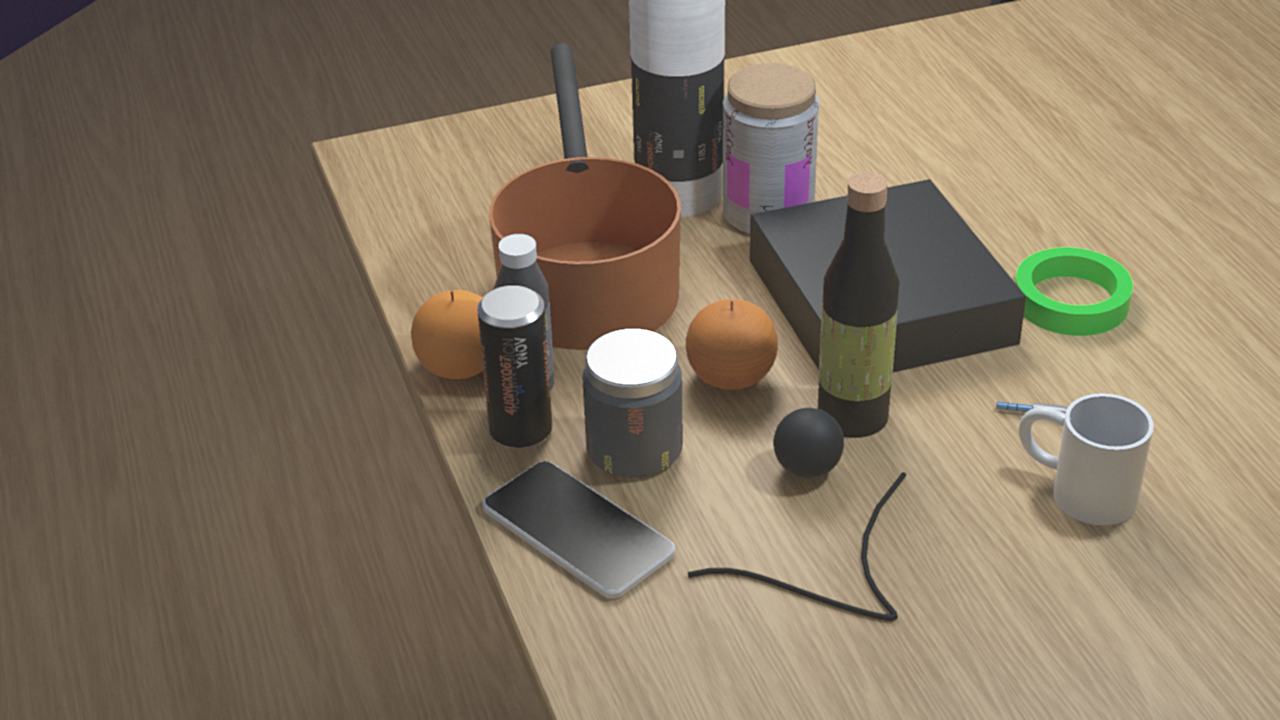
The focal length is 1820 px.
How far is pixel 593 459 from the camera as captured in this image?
58.18 inches

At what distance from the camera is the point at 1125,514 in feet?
4.65

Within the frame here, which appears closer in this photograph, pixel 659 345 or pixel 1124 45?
pixel 659 345

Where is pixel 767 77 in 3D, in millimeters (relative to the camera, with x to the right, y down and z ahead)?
(118, -262, 1687)

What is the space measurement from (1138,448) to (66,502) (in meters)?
1.90

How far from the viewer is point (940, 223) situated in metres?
1.65

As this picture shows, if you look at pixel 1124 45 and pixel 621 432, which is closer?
pixel 621 432

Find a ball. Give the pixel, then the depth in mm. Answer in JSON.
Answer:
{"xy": [808, 443], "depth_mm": 1430}

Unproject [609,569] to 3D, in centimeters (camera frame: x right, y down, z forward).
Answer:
(-2.3, 15.9, 138.0)

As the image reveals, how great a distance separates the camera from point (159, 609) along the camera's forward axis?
261.4cm

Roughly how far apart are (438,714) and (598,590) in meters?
1.15

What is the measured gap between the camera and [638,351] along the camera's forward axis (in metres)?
1.44

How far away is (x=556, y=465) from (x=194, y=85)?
256.4 centimetres

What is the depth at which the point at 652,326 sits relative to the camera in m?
1.62

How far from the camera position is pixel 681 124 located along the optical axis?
170.3cm

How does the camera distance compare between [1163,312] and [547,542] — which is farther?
[1163,312]

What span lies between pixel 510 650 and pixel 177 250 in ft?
3.92

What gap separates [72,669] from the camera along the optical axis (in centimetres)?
252.7
